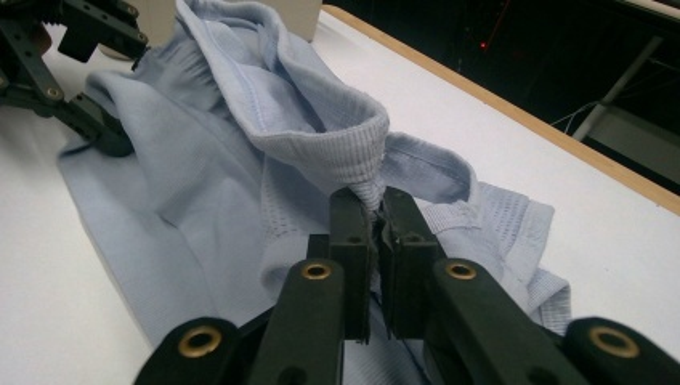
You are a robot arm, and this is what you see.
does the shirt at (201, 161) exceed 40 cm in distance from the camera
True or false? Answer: false
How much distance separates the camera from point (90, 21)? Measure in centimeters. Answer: about 22.2 cm
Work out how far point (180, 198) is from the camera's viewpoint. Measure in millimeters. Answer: about 194 mm
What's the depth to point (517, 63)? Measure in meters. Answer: about 1.630 m
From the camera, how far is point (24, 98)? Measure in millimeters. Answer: about 192 mm
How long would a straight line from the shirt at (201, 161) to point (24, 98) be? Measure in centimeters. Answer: about 10.2 cm
